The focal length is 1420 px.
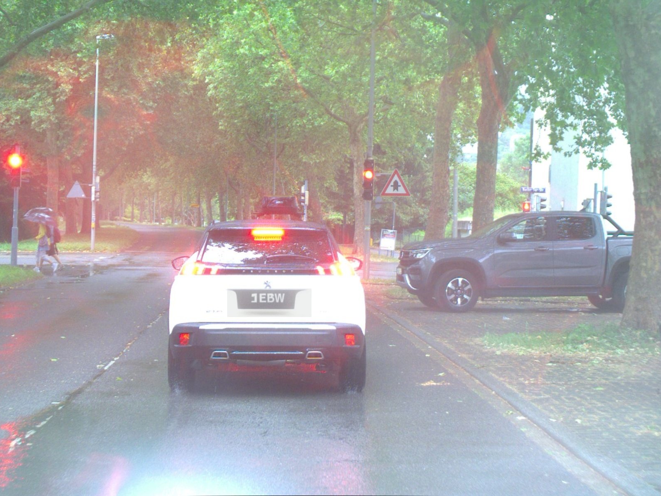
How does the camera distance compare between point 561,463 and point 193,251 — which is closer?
point 561,463

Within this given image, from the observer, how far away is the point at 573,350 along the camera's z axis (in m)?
16.7

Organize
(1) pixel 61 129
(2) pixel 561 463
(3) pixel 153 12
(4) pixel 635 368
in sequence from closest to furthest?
(2) pixel 561 463, (4) pixel 635 368, (3) pixel 153 12, (1) pixel 61 129

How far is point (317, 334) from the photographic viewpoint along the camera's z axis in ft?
38.9

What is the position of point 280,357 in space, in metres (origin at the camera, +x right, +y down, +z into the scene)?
(-0.42, 0.92, 11.98)

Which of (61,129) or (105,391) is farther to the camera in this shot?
(61,129)

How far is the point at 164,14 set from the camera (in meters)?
40.0

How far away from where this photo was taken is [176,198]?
12.0 m

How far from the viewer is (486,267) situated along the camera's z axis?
82.3ft

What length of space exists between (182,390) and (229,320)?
0.73m

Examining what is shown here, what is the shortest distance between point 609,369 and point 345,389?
3840 millimetres

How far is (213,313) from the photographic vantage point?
12.0 metres

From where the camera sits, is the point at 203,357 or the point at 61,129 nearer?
the point at 203,357

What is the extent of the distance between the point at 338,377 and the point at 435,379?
93.7 inches

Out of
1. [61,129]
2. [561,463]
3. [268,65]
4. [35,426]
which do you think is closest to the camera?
[561,463]

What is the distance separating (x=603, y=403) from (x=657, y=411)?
0.68 metres

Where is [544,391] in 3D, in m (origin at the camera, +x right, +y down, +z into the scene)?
(1.97, 1.31, 13.08)

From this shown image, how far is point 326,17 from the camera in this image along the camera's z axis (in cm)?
4207

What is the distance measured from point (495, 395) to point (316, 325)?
193cm

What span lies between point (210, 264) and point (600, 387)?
13.3ft

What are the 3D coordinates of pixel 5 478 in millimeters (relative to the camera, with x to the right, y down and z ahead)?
(-1929, 1358, 8374)

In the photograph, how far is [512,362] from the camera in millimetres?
15465

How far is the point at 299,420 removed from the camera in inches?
466
